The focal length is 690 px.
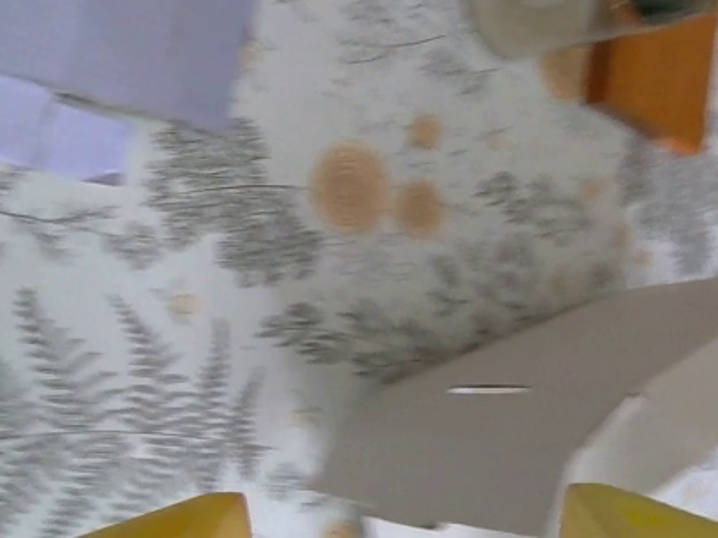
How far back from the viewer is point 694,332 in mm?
259

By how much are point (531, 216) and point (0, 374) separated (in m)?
0.276

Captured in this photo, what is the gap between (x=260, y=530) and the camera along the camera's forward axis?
0.977 ft

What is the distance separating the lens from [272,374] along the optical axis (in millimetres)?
297

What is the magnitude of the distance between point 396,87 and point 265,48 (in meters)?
0.069

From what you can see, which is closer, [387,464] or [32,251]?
[32,251]

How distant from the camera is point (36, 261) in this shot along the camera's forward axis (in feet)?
0.789

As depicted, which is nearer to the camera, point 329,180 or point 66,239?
point 66,239

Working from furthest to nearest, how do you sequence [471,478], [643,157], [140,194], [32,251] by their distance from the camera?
[643,157] → [140,194] → [32,251] → [471,478]

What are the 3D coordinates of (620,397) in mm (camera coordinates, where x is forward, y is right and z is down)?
(210, 81, 40)

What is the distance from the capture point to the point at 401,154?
331 millimetres

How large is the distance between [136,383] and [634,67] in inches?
13.25

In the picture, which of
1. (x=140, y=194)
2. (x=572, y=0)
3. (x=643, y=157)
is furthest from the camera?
(x=643, y=157)

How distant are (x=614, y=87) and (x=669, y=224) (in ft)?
0.424

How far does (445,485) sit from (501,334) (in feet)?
0.546

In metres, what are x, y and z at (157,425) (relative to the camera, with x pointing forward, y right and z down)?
(0.269, -0.077, 0.061)

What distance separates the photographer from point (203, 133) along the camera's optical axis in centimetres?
27.3

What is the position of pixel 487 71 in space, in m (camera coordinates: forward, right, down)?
(0.362, 0.069, -0.105)

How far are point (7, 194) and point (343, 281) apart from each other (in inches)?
5.53

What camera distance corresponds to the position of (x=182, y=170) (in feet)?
0.883

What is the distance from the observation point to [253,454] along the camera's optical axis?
294mm

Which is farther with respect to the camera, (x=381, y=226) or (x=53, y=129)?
(x=381, y=226)

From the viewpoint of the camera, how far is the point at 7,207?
9.23 inches
